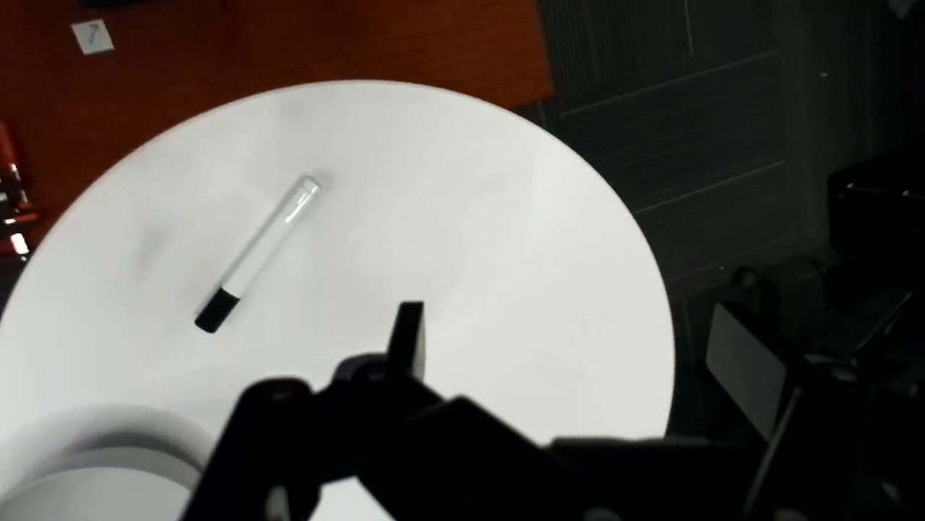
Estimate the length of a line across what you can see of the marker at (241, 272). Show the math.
Physical size ≈ 14.0 cm
Edges: (200, 328), (313, 178)
Apparent size = sqrt((313 - 200)^2 + (328 - 178)^2) = 188 px
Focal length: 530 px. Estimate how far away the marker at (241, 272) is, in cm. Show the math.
Depth = focal length * physical size / apparent size = 530 * 14.0 / 188 = 39.5 cm
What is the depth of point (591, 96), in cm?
128.7
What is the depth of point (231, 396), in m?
0.443
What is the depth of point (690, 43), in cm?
131.7
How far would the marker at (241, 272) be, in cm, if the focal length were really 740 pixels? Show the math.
Depth = focal length * physical size / apparent size = 740 * 14.0 / 188 = 55.1 cm
